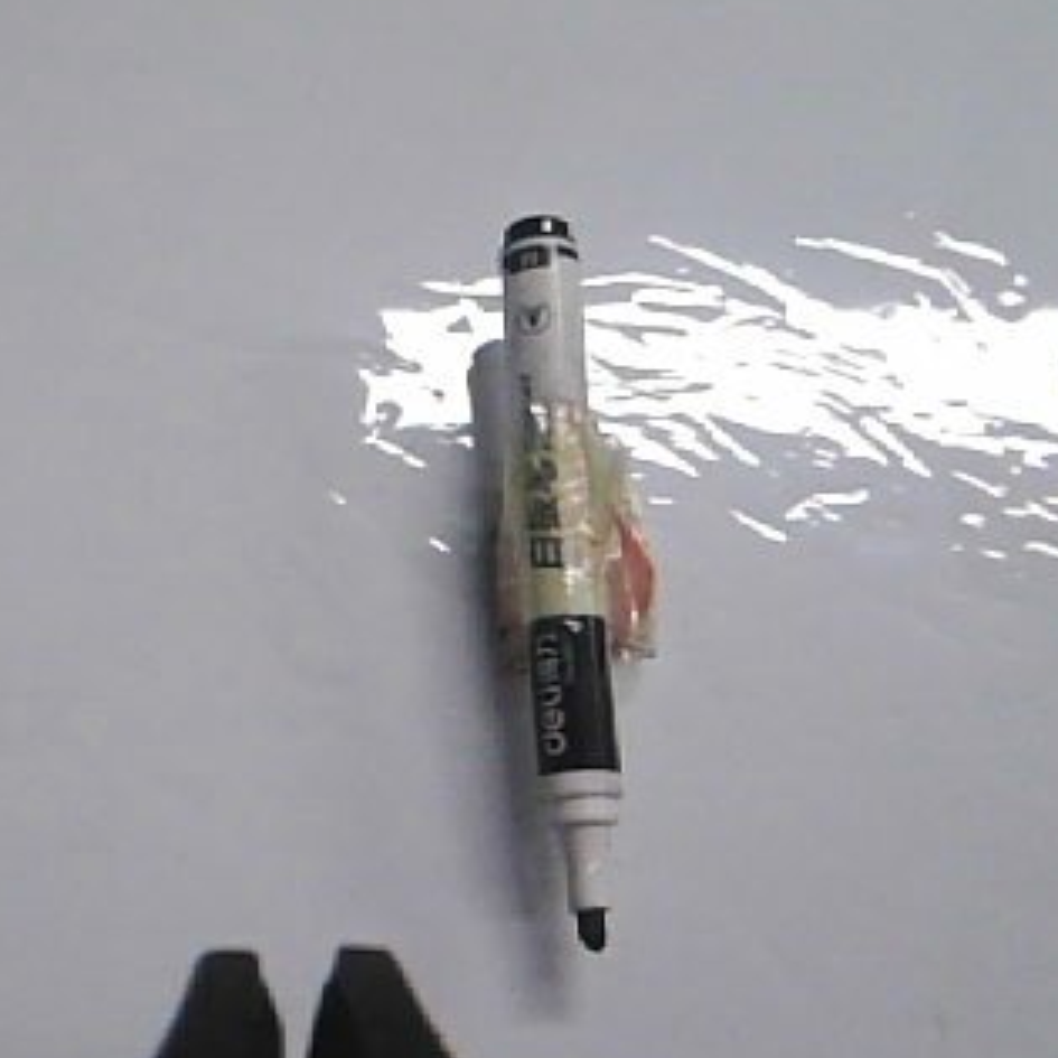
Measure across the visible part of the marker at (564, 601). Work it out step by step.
Actual size ≈ 13.5 cm
Endpoints: (537, 216), (590, 949)
Apparent size = √((590 − 537)² + (949 − 216)²) = 735 px
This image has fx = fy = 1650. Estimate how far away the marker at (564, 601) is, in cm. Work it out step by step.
Distance = focal length × actual size / apparent size = 1650 × 13.5 / 735 = 30.3 cm
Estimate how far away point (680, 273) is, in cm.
34.4
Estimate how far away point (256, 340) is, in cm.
33.5
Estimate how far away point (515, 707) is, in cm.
31.0
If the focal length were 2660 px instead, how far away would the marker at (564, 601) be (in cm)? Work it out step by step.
Distance = focal length × actual size / apparent size = 2660 × 13.5 / 735 = 48.9 cm
